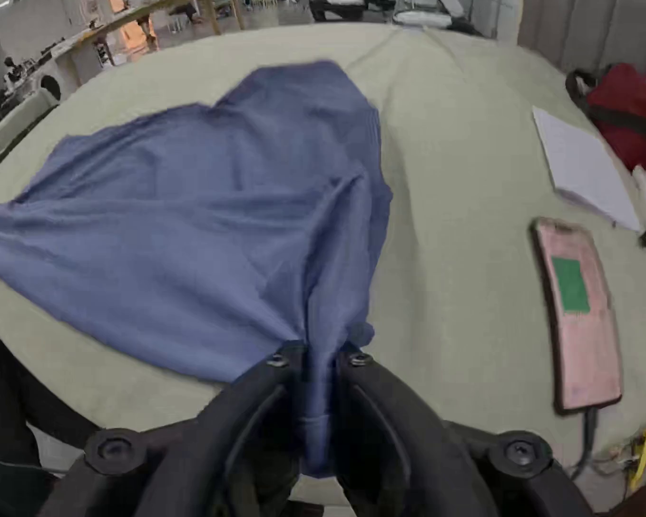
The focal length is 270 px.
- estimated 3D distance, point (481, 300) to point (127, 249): 28 cm.
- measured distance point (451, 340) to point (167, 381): 19 cm.
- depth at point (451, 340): 16 cm.
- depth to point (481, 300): 17 cm.
